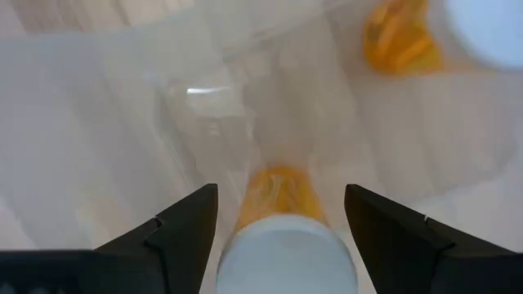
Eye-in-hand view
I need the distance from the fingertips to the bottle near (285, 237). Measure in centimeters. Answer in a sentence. From the fingertips, the distance to the bottle near (285, 237) comes to 2.8cm.
